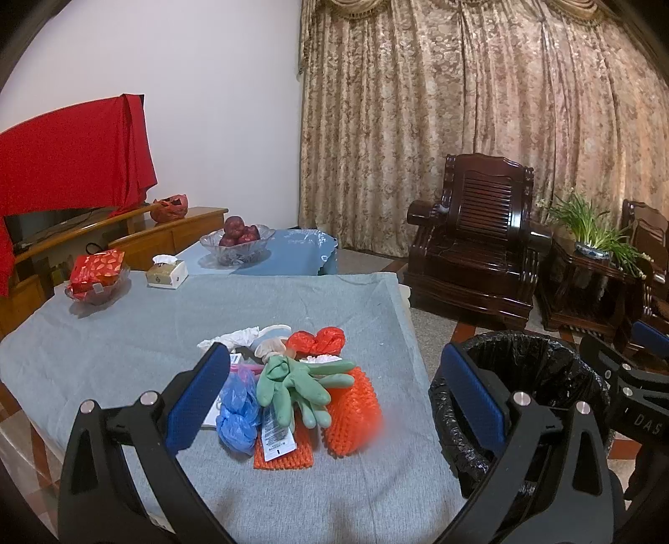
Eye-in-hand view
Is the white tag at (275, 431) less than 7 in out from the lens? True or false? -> False
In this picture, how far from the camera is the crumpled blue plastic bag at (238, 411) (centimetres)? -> Roughly 24.0 cm
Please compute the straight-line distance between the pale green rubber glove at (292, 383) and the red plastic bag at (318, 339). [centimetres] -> Roughly 11.6 cm
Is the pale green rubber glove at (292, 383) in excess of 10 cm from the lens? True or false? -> True
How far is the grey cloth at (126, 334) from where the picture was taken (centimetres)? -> Roughly 42.4 cm
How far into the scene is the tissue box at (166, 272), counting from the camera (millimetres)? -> Roughly 624 mm
